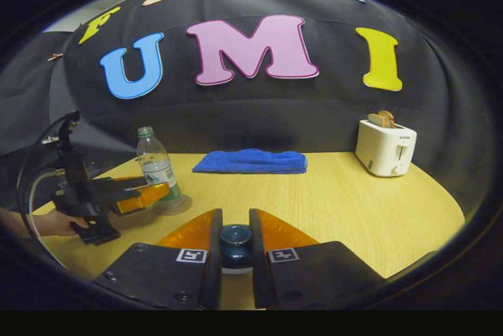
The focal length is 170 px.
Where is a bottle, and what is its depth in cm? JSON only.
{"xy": [153, 156], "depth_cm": 30.4}
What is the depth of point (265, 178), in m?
0.466
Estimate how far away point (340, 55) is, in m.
0.385
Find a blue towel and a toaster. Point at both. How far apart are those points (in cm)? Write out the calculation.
Blue towel: at (251, 161), depth ≈ 53.0 cm
Toaster: at (384, 151), depth ≈ 33.0 cm
Offset across the image ≈ 34.0 cm
Depth offset = 53.0 − 33.0 = 20.0 cm
Distance = √(offset across the image² + depth offset²) = √(34.0² + 20.0²) = 39.4 cm
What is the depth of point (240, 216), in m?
0.325
